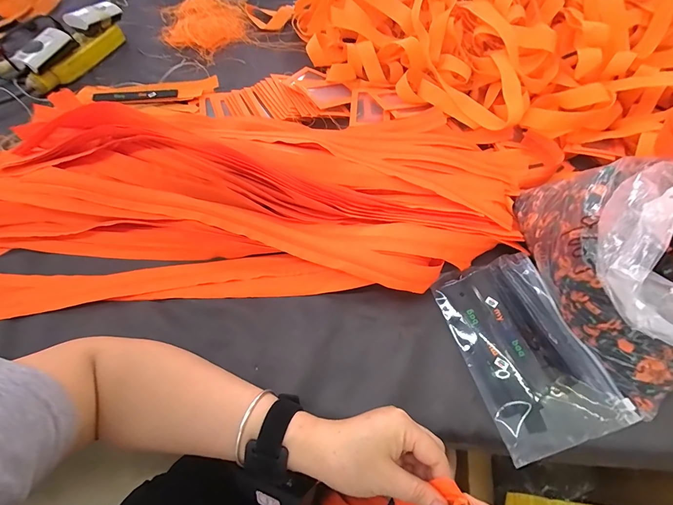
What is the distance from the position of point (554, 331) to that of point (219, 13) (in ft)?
2.73

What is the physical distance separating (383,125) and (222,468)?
1.776 ft

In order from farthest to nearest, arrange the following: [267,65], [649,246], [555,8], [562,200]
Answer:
[267,65], [555,8], [562,200], [649,246]

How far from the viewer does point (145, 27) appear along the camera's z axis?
0.72m

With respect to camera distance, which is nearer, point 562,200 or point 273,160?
point 562,200

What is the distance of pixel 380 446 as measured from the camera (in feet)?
0.84

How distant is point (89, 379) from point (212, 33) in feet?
2.16

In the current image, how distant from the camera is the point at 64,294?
1.225 ft

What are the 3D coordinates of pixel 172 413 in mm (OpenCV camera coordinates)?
(-135, 133, 270)

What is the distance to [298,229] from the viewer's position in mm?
407

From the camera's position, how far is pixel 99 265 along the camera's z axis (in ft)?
1.34

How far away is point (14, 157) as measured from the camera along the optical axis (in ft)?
1.50

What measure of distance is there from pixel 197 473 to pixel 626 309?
51.0cm

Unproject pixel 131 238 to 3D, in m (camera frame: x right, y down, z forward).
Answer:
(-0.263, -0.018, 0.421)

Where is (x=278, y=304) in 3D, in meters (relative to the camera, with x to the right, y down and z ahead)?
(-0.068, 0.062, 0.384)

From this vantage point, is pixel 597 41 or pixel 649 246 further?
pixel 597 41

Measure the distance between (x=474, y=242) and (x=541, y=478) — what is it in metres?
0.88

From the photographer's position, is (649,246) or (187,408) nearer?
(649,246)

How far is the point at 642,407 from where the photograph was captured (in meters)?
0.32

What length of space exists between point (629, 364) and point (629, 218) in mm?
156

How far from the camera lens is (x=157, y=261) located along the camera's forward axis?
1.345 feet

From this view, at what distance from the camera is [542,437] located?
31.1cm

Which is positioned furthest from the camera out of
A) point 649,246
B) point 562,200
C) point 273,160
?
point 273,160
